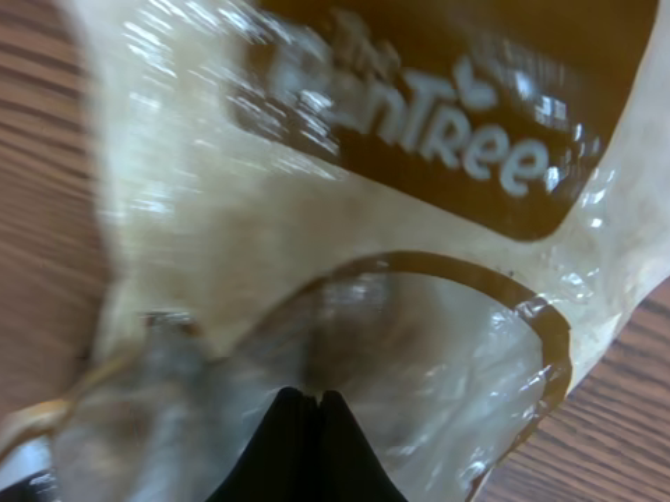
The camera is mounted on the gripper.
How far is the point at column 423, row 435 from where the picture was taken?
5.0 inches

How far is the point at column 173, row 354 from where the picture was taken?
5.5 inches

How far is the point at column 623, row 94 from where the picture was taken?
4.0 inches

How far is the point at column 328, row 184 from where the picture was taken?
4.6 inches

How far is the point at column 351, row 324 from where the picture was taken?
4.9 inches

How far is the point at column 448, row 57 from where the picture was taken?
4.1 inches

How far back from the lens is the point at column 626, row 255?
4.4 inches

